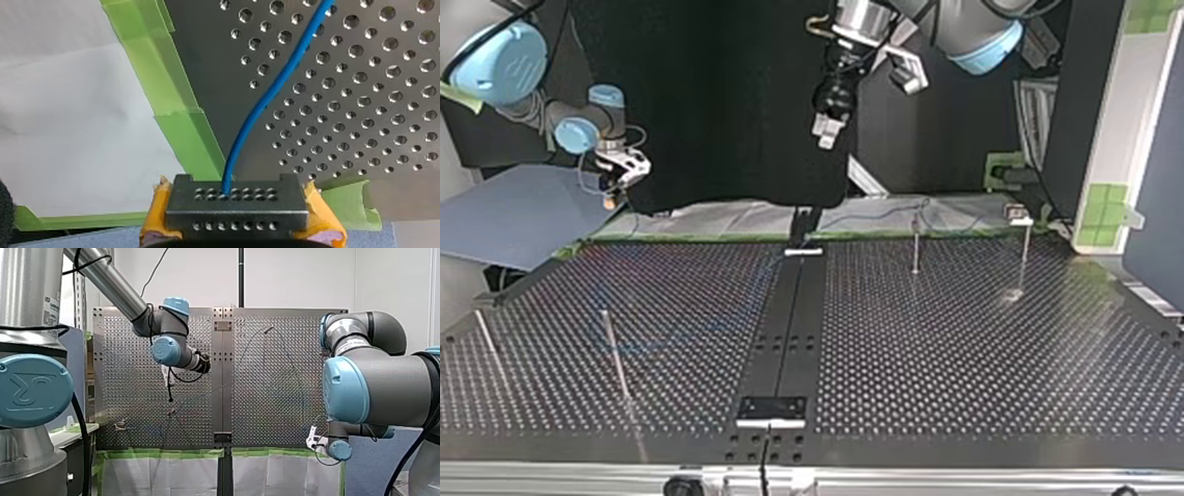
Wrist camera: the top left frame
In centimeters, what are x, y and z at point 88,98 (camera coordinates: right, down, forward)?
(-11.1, -2.1, 33.2)

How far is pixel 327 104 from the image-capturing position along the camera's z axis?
28.0 cm

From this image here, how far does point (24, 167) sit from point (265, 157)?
0.901 ft

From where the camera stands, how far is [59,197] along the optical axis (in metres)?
0.450

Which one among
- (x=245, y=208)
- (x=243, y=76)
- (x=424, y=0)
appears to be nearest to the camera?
(x=245, y=208)

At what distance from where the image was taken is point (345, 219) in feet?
1.131

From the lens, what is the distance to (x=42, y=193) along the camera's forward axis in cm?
45.3

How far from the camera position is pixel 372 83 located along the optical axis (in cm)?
26.1

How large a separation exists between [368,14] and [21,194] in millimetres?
430

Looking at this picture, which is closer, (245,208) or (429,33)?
(245,208)

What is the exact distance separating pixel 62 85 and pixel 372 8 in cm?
24.5

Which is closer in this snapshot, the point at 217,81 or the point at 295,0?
the point at 295,0

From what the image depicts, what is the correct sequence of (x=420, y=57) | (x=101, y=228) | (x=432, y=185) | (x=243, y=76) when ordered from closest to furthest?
(x=420, y=57) → (x=243, y=76) → (x=432, y=185) → (x=101, y=228)

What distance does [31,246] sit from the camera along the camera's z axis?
49.8 centimetres

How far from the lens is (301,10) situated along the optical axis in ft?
0.783

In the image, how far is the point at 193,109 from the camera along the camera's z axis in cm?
31.1

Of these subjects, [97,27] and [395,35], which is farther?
[97,27]

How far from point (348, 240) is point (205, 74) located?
0.277 metres

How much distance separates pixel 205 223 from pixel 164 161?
0.841ft

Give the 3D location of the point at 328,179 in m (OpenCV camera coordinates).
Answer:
(0.093, 0.048, 0.330)

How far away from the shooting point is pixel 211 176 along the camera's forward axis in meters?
0.361

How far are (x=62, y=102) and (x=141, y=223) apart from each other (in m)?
0.182

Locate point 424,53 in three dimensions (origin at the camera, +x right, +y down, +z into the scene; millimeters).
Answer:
(126, -43, 239)
